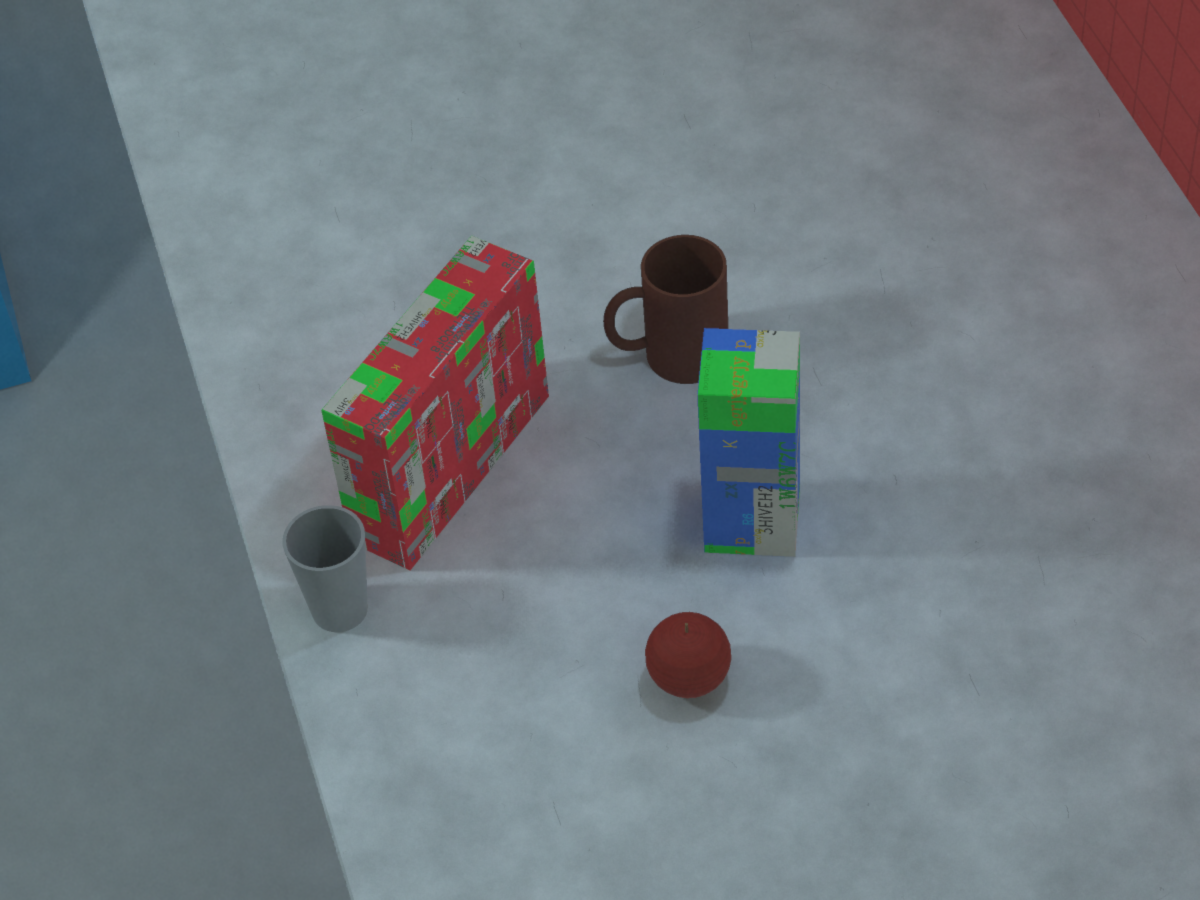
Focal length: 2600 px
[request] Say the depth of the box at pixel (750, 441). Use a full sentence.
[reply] The box at pixel (750, 441) is at a depth of 203 cm.
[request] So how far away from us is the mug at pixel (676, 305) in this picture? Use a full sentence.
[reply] The distance from the camera to the mug at pixel (676, 305) is 219 cm.
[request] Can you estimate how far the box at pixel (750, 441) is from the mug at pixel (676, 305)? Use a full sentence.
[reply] The direct distance between the mug at pixel (676, 305) and the box at pixel (750, 441) works out to 20 cm.
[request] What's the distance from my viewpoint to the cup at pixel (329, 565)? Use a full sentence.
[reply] The camera sees the cup at pixel (329, 565) at a depth of 212 cm.
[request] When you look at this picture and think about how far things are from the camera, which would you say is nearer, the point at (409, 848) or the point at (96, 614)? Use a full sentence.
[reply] Depth-wise, of the point at (409, 848) and the point at (96, 614), the nearer is the point at (409, 848).
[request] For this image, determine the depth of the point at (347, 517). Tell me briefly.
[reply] The point at (347, 517) sits 208 cm from the camera.
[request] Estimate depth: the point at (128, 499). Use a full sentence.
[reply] In camera coordinates, the point at (128, 499) has a depth of 318 cm.
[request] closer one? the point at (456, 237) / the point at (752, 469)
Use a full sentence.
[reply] Of the two, the point at (456, 237) and the point at (752, 469), the one nearest the camera is the point at (752, 469).
